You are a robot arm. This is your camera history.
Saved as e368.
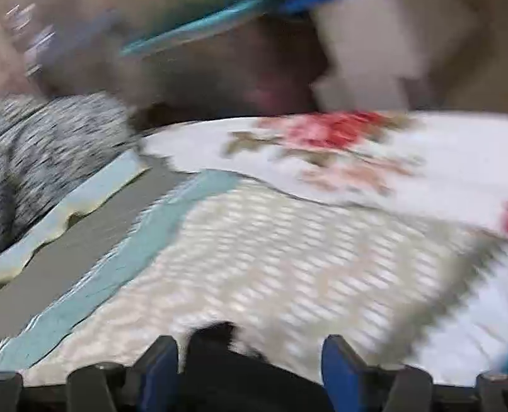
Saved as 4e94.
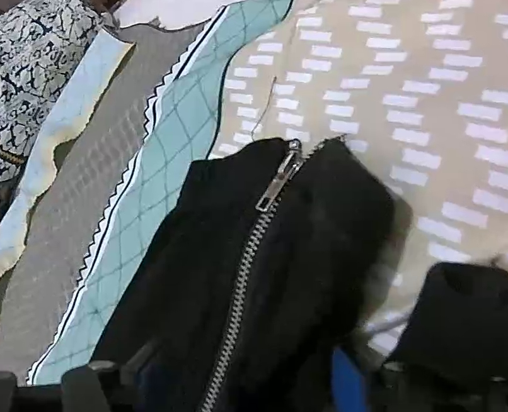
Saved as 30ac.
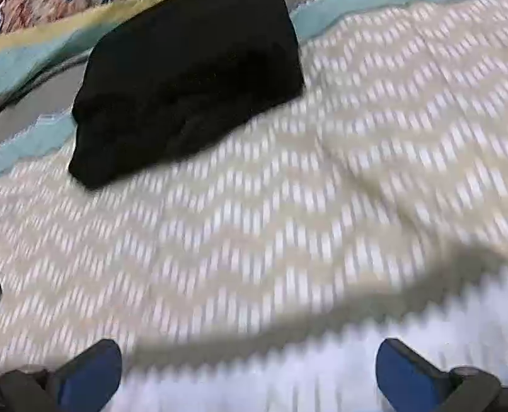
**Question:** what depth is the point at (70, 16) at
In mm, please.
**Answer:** approx. 616 mm

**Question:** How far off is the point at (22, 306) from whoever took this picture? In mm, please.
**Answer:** approx. 313 mm

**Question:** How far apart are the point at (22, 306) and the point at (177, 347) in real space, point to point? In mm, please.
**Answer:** approx. 154 mm

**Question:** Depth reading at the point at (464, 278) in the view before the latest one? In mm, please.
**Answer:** approx. 115 mm

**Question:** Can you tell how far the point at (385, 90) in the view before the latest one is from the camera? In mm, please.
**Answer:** approx. 184 mm

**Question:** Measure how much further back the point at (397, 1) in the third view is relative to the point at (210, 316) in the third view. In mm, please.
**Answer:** approx. 133 mm

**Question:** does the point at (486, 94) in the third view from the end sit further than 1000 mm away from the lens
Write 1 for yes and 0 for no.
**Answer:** 0

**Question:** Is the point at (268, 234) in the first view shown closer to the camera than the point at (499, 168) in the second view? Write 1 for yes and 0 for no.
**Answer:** 0

